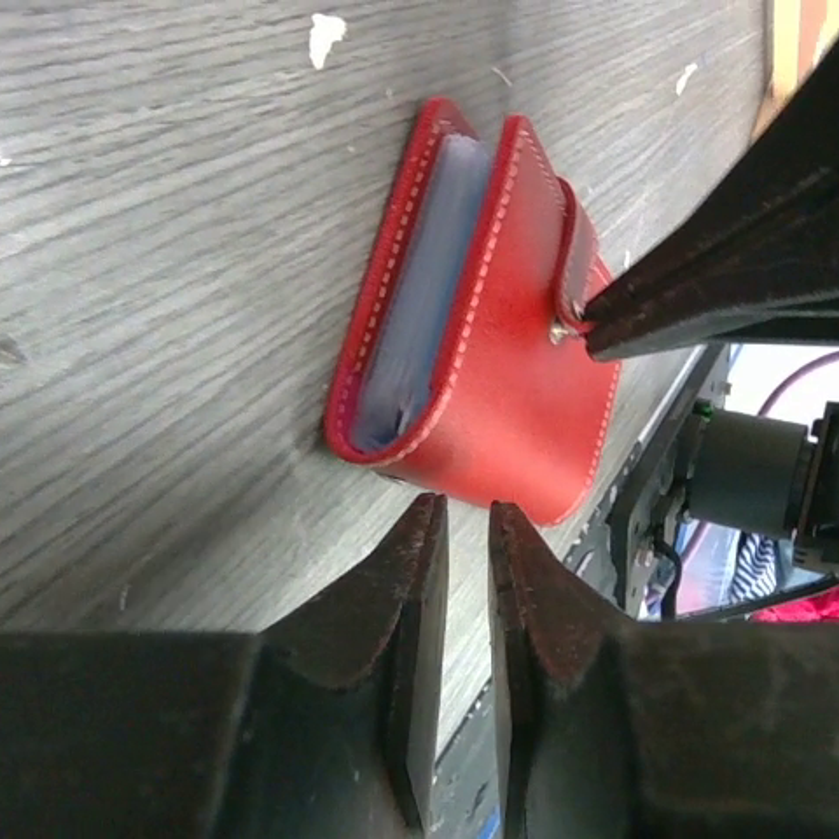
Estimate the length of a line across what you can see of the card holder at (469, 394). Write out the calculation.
Actual size ≈ 7.4 cm
Opposite edges: (445, 491), (546, 158)
Size in the image = √((546 − 445)² + (491 − 158)²) = 348 px
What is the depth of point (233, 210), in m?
0.11
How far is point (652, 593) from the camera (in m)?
0.40
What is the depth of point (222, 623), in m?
0.13
